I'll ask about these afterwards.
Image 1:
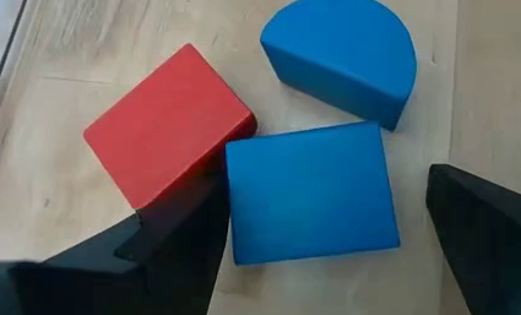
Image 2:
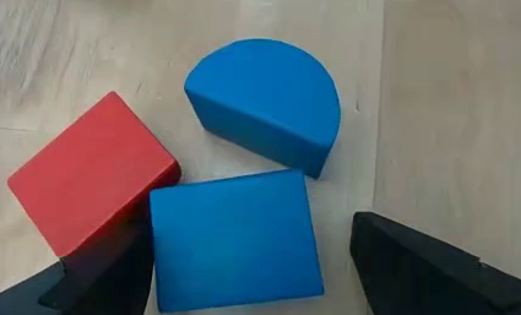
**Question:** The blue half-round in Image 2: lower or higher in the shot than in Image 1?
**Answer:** lower

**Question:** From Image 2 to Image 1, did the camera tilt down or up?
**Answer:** down

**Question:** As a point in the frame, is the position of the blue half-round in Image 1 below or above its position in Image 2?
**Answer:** above

